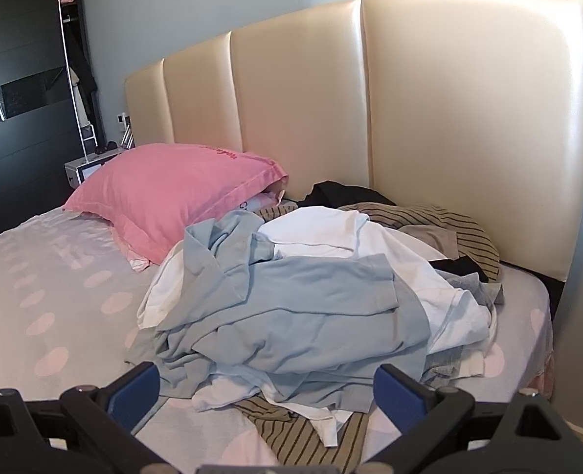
Which is farther out, the spot at pixel (442, 344) or the spot at pixel (220, 25)? -> spot at pixel (220, 25)
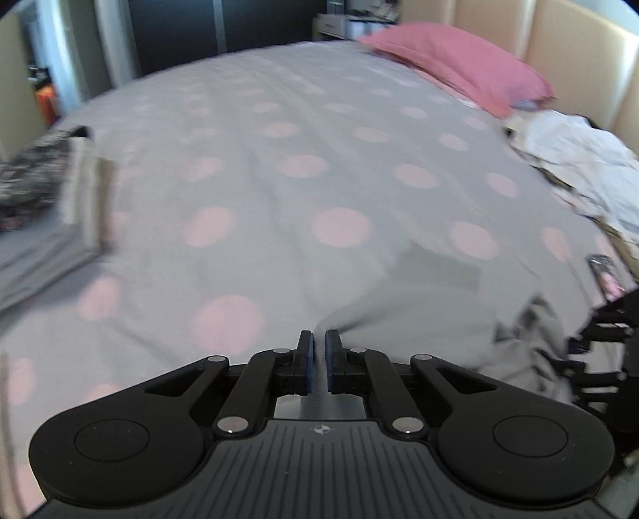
Which is farther out, the spot at pixel (106, 209) or the spot at pixel (474, 179)? -> spot at pixel (474, 179)
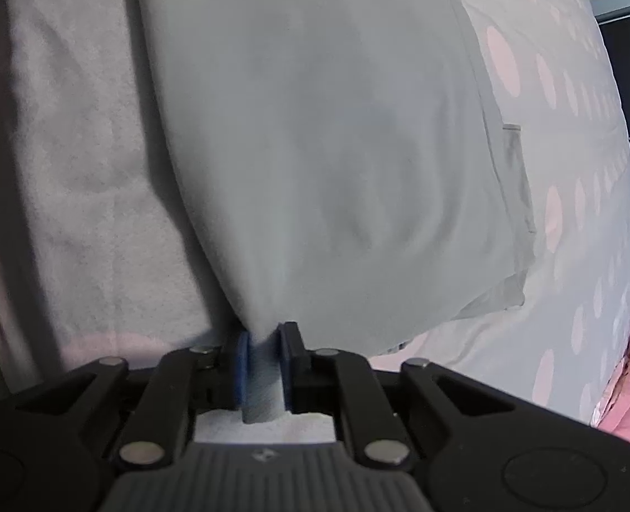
Which is farther out, the spot at pixel (377, 140) or the spot at pixel (123, 43)? -> spot at pixel (377, 140)
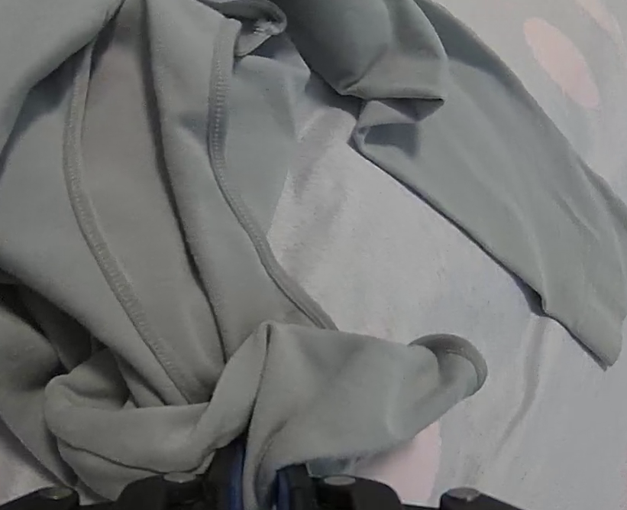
Which is farther out, the spot at pixel (324, 500) or the spot at pixel (518, 319)? -> spot at pixel (518, 319)
